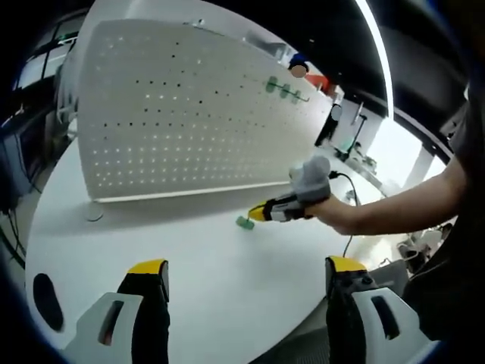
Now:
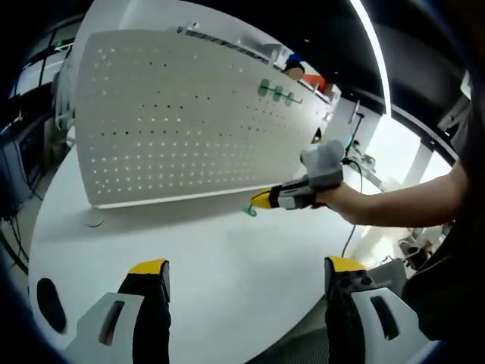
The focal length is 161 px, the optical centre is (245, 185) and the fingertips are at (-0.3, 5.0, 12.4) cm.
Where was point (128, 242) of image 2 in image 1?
[128, 237]
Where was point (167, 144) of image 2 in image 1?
[171, 137]
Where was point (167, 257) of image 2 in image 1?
[166, 256]
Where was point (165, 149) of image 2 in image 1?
[170, 142]
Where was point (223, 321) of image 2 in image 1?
[224, 320]
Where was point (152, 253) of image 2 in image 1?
[152, 250]
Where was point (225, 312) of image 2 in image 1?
[226, 312]
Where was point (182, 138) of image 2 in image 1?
[187, 132]
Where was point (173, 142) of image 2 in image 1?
[178, 135]
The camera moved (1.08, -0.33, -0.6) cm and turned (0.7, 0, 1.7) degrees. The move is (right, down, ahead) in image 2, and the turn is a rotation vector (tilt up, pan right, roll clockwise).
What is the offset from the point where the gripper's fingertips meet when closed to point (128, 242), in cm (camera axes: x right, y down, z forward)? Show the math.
In image 1: (128, 237)
Lens distortion: too large to triangulate
Depth ≈ 24.2 cm
Right of the camera ≈ -23.1 cm
Down from the camera ≈ 11.3 cm
Offset = (right, down, depth) - fingertips = (-23.1, 11.3, 24.2) - (-0.3, 5.0, 12.4) = (-22.8, 6.3, 11.8) cm
Between the fingers? no
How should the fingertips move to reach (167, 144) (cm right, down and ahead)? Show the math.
In image 1: (171, 137)
Lens distortion: too large to triangulate
Depth ≈ 29.5 cm
Right of the camera ≈ -16.0 cm
Down from the camera ≈ -8.3 cm
Offset = (right, down, depth) - fingertips = (-16.0, -8.3, 29.5) - (-0.3, 5.0, 12.4) = (-15.7, -13.3, 17.1) cm
Between the fingers? no
